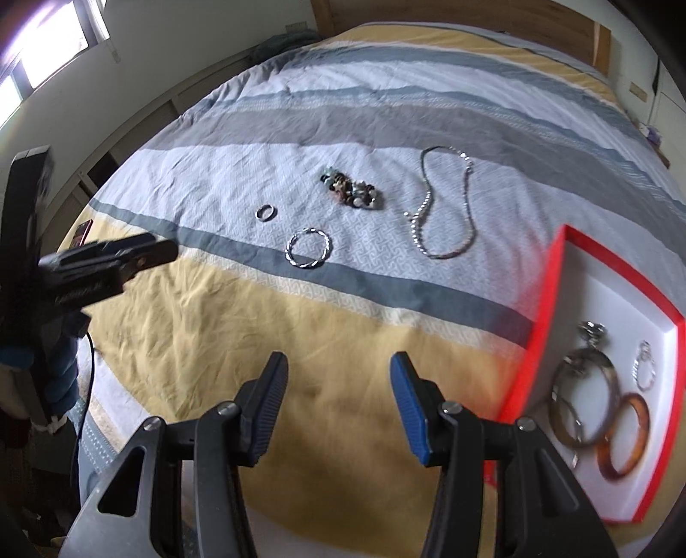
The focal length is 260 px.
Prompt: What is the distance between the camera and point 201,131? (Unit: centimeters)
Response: 45.0 centimeters

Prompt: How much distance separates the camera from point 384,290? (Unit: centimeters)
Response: 19.2 centimeters

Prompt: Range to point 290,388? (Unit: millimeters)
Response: 168 millimeters

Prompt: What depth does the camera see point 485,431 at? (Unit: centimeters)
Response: 6.7 centimeters

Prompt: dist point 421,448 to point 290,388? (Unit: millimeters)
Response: 119 millimeters

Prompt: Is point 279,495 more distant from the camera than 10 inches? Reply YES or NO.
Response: NO

